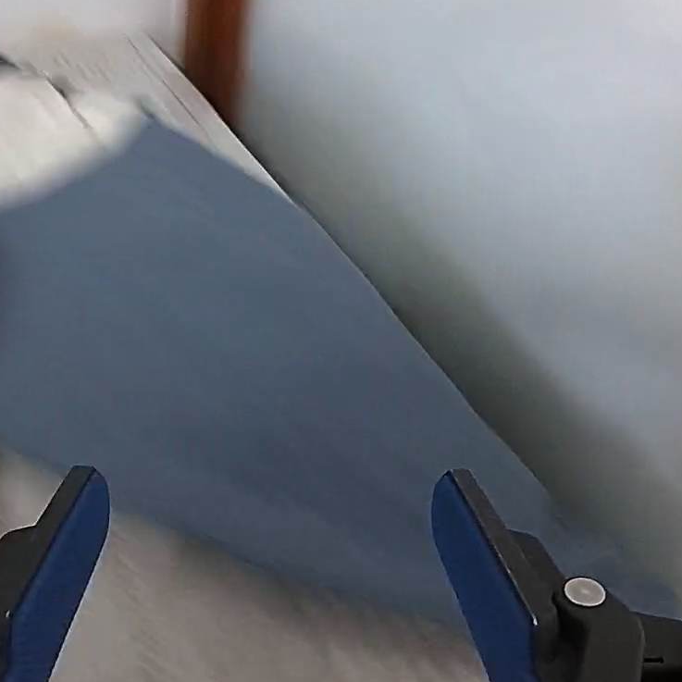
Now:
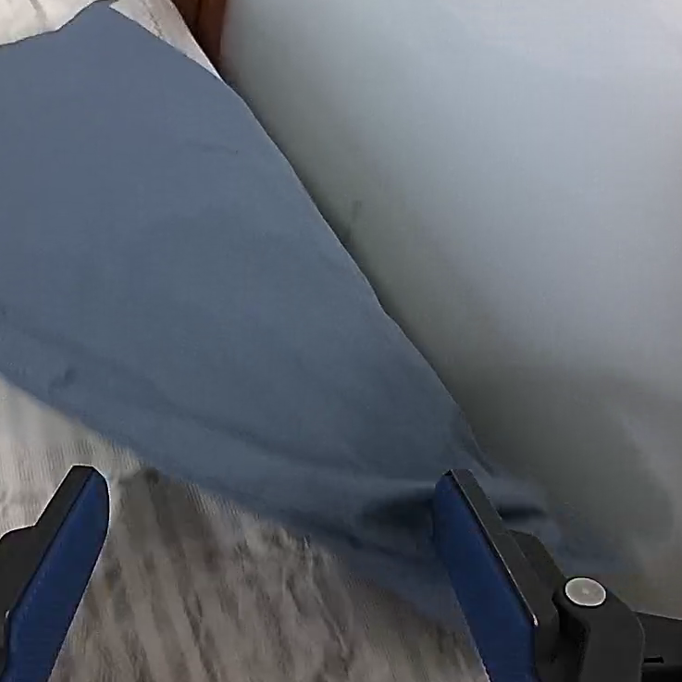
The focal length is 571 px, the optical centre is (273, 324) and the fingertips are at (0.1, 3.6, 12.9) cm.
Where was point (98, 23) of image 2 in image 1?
[157, 146]
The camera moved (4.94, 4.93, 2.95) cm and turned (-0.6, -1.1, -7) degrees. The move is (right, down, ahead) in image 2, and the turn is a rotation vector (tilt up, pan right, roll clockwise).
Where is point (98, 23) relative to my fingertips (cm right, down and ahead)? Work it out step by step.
Match in image 1: (157, 146)
Lens distortion: too large to triangulate
Depth ≈ 25.2 cm
Right of the camera ≈ -8.9 cm
Down from the camera ≈ -15.4 cm
From the fingertips = (right, down, depth) − fingertips = (-8.9, -15.4, 25.2) − (0.1, 3.6, 12.9) = (-9.0, -19.0, 12.3) cm
Would the fingertips close on that exact spot? no
